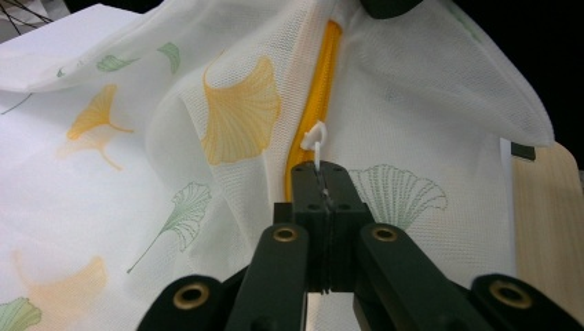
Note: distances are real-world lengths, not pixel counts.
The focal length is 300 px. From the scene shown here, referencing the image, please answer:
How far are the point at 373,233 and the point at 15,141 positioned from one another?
271mm

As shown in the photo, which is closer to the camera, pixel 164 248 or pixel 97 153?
pixel 164 248

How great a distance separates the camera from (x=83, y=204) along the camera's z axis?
0.184 m

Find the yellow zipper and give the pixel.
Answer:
(317, 97)

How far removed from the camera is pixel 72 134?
0.730ft

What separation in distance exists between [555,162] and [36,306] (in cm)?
36.6

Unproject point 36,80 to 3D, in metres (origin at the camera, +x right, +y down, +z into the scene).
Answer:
(-0.226, -0.075, 0.263)

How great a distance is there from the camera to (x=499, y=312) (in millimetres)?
50

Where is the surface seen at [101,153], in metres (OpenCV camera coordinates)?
(-0.134, -0.008, 0.210)

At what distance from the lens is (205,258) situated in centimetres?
16.5

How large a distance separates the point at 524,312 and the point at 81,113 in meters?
0.285

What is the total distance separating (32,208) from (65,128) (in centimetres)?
7.2

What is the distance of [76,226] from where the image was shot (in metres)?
0.174

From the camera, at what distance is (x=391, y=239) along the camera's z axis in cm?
6.7

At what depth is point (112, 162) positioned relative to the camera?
0.206 metres

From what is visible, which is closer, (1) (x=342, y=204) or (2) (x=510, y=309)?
(2) (x=510, y=309)

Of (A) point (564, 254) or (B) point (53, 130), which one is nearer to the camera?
(A) point (564, 254)

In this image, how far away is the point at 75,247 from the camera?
16.6cm
